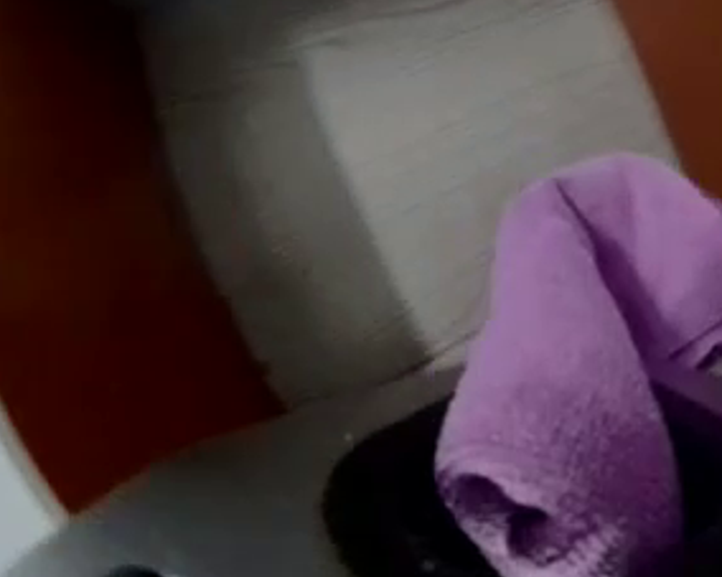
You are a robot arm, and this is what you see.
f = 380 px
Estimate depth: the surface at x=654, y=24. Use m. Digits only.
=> 0.114
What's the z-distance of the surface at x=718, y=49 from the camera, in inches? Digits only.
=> 3.4
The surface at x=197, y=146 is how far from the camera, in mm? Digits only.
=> 206
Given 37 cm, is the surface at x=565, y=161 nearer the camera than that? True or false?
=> True.
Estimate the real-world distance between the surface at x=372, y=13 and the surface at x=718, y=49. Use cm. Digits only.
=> 17.3
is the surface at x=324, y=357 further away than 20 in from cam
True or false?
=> False.
